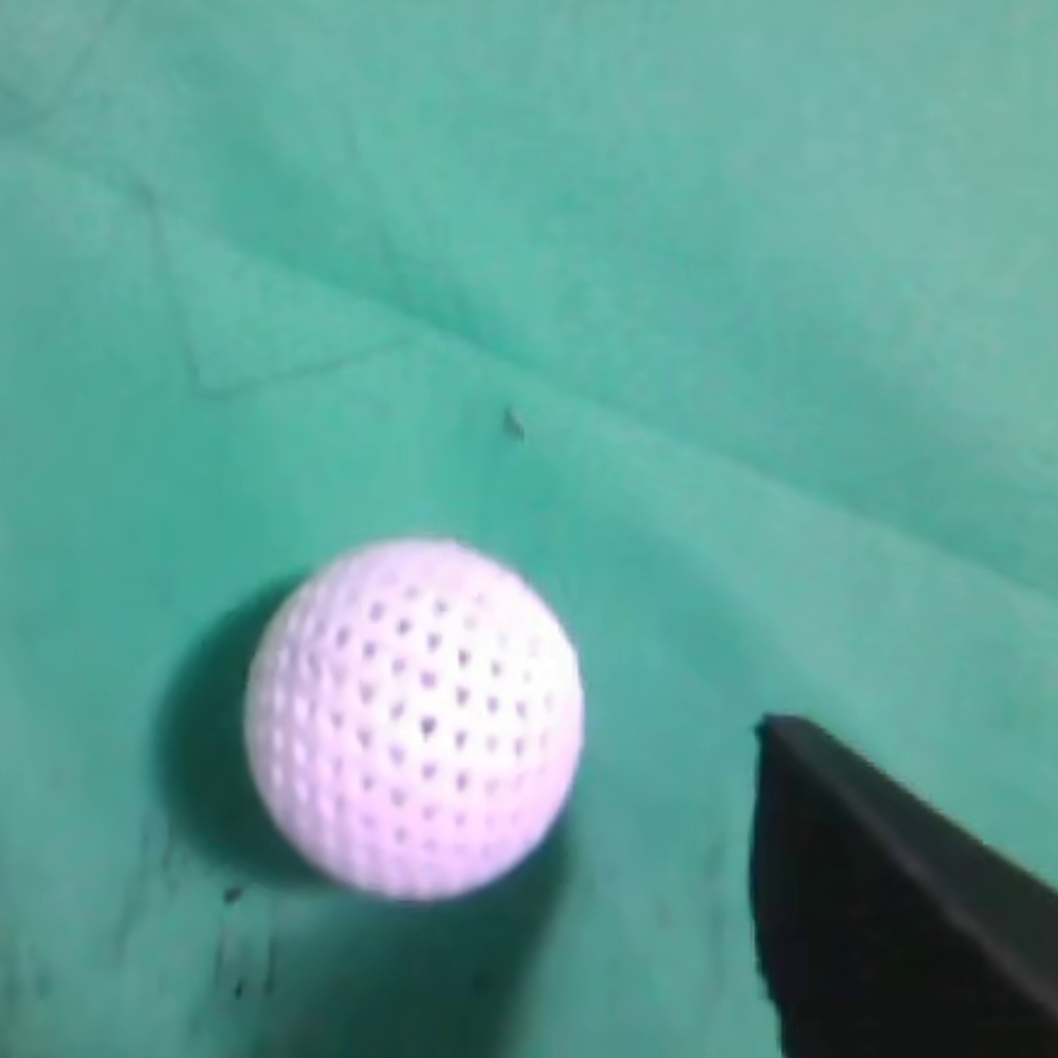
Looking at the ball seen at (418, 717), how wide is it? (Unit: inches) Somewhere near 1.7in.
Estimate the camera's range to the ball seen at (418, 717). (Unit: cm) It's roughly 13.7cm from the lens.
